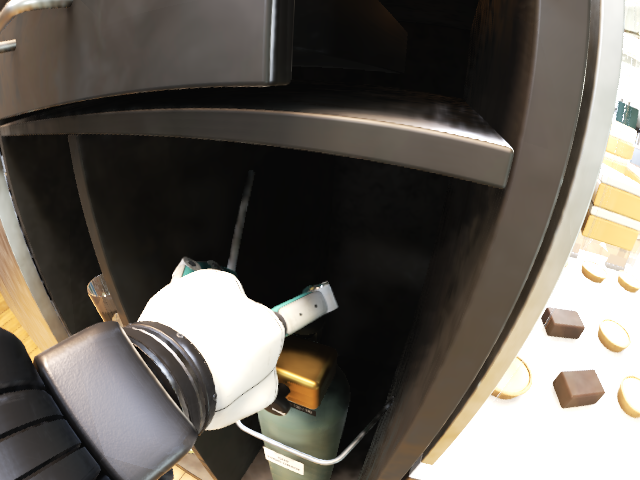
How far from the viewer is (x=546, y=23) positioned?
0.064m

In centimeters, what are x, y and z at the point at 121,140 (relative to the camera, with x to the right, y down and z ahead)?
(-16.2, -8.1, 21.7)

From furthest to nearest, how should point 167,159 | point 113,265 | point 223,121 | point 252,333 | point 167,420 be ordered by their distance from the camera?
1. point 167,159
2. point 113,265
3. point 252,333
4. point 223,121
5. point 167,420

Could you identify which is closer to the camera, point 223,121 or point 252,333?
point 223,121

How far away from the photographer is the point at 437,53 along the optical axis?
52.6cm

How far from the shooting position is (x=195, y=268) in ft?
0.770

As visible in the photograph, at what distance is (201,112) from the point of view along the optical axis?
0.127m

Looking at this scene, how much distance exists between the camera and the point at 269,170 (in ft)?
1.501

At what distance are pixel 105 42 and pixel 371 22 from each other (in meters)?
0.185

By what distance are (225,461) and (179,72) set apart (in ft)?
2.222

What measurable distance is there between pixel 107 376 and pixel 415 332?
0.473 meters

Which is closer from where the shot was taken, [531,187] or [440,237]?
[531,187]

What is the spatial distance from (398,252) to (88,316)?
0.701 metres

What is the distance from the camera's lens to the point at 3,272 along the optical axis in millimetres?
528

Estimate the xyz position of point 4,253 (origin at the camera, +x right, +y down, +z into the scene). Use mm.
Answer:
(-601, 26, 395)

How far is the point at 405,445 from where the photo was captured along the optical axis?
18.1 cm

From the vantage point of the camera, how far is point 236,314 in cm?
15.1

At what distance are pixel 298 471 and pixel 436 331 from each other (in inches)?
16.24

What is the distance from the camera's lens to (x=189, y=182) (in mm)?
309

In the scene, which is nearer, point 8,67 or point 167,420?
point 167,420

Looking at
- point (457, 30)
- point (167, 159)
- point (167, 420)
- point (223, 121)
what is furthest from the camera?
point (457, 30)

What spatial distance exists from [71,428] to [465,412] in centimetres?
25.9

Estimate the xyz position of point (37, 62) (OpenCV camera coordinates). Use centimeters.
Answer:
(-20.2, -12.7, 13.8)
